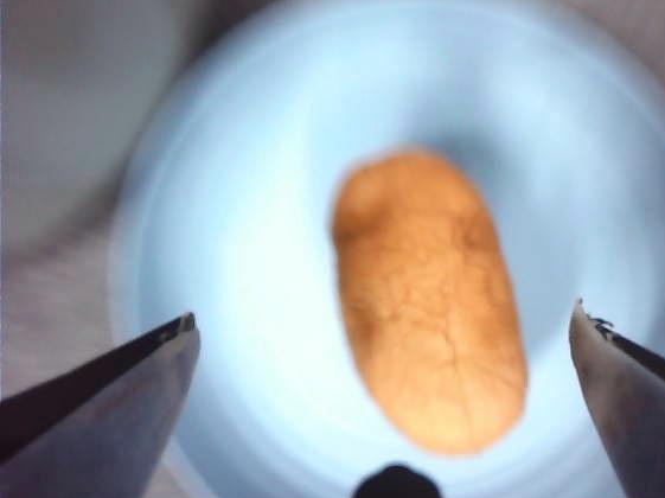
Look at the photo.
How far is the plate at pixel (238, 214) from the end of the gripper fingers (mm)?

101 mm

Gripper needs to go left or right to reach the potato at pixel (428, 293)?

right

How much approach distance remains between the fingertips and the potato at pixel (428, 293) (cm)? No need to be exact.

2 cm

